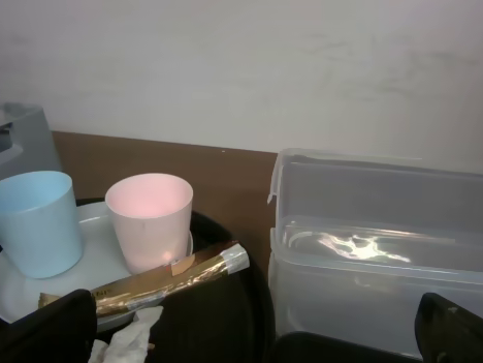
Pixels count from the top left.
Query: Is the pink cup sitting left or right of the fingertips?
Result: left
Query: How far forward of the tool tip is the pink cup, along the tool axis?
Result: 22.4 centimetres
